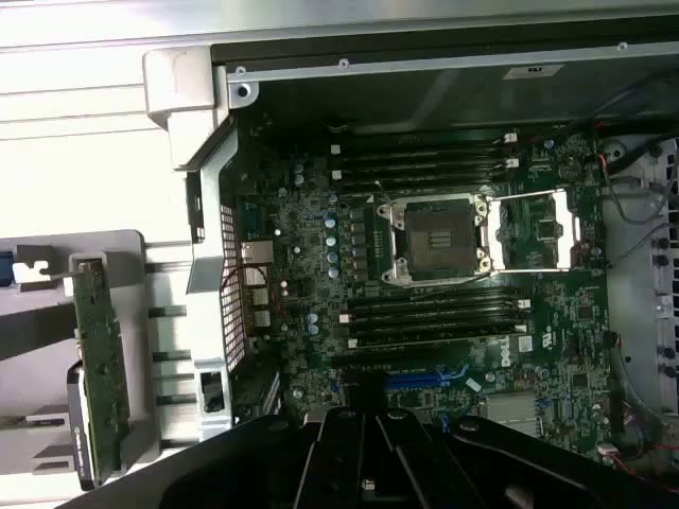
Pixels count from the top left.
From the camera's point of view, is the gpu at (101, 366) or the surface at (625, 285) farther away?
A: the surface at (625, 285)
B: the gpu at (101, 366)
=> A: the surface at (625, 285)
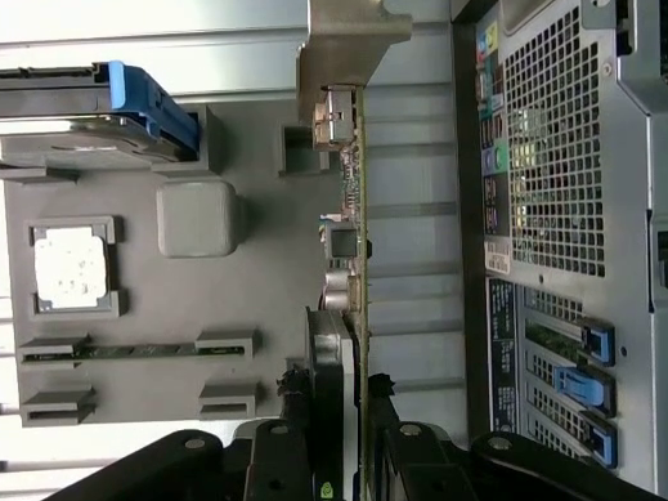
From the camera's point of view, is the surface at (57, 76) or the computer case at (552, 184) farther away?
A: the surface at (57, 76)
B: the computer case at (552, 184)
=> B: the computer case at (552, 184)
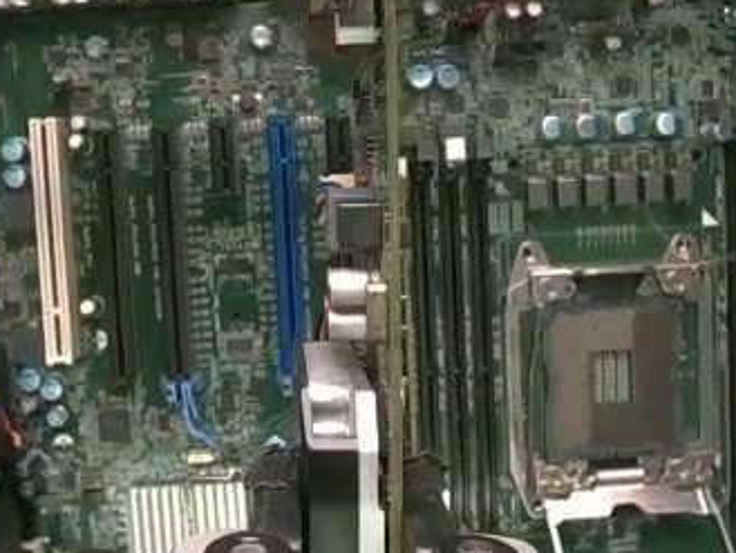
From the camera's point of view, is the CPU socket at (614, 363) or the gpu at (347, 453) farther away?
A: the gpu
B: the CPU socket
=> B: the CPU socket
